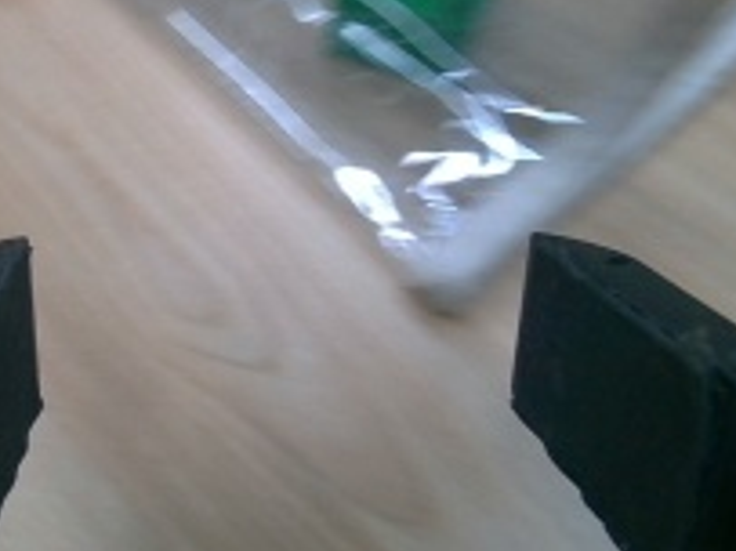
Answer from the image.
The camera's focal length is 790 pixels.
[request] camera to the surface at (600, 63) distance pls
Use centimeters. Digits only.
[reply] 20.0
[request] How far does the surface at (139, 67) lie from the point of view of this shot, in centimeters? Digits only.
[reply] 17.7
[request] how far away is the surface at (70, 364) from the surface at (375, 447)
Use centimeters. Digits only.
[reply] 5.7
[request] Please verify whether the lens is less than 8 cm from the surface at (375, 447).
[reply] no
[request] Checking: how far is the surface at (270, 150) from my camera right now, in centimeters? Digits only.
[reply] 17.1
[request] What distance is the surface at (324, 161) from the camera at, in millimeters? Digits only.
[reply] 172
